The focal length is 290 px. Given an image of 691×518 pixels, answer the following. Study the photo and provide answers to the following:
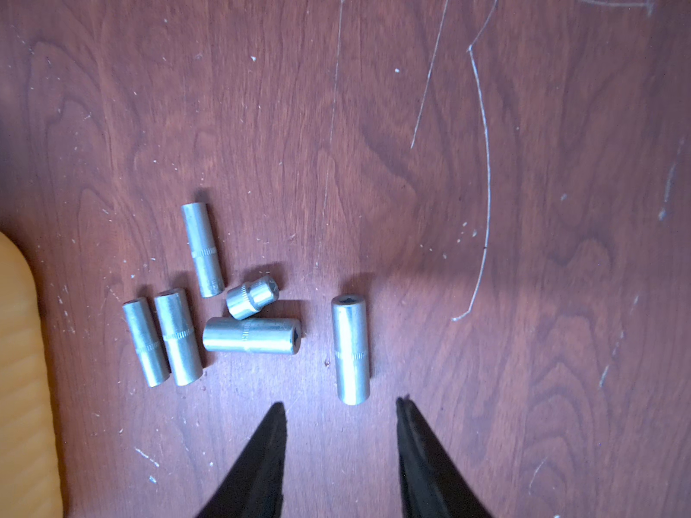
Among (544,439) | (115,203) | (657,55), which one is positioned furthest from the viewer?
(115,203)

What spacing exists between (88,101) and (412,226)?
18.0 centimetres

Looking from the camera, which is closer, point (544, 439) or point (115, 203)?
point (544, 439)

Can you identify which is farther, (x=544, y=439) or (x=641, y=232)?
(x=544, y=439)

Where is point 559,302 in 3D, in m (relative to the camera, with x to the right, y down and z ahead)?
(0.096, 0.018, 0.129)

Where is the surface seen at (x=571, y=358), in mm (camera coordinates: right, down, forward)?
(103, 42, 132)

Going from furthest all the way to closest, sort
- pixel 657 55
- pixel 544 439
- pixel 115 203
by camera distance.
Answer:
pixel 115 203 → pixel 544 439 → pixel 657 55

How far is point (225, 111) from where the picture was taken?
0.14 meters

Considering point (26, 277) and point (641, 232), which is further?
point (26, 277)

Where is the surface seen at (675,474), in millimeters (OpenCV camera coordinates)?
(151, 92, 133)

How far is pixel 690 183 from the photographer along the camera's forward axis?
0.370 ft

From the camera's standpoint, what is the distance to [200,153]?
14.8 cm

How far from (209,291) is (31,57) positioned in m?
0.15

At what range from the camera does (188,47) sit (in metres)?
0.14

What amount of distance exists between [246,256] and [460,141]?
115 millimetres

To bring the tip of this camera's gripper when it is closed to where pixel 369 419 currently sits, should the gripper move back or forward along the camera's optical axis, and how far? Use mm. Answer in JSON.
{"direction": "forward", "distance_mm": 59}

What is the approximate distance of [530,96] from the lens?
0.385 feet

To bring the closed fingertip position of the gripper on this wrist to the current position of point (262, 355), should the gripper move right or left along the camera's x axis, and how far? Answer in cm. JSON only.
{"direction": "left", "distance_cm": 4.7}

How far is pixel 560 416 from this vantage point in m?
0.14

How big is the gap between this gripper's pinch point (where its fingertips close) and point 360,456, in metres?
0.08

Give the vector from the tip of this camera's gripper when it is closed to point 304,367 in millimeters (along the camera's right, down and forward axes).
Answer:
(-23, 5, 61)

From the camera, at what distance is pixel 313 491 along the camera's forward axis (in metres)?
0.17

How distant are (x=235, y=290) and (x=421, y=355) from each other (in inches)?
3.80

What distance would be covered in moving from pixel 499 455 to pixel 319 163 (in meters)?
0.16

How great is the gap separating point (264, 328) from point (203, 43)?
13.0cm

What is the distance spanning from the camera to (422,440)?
7.5 centimetres

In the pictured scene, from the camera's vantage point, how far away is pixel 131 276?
0.17 m
